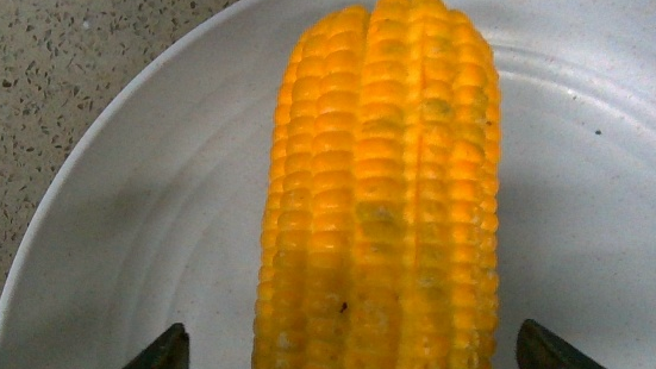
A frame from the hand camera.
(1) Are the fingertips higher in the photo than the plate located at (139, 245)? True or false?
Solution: False.
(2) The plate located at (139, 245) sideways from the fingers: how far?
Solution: Left by 5 cm.
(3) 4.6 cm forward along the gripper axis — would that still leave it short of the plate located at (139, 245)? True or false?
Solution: False.
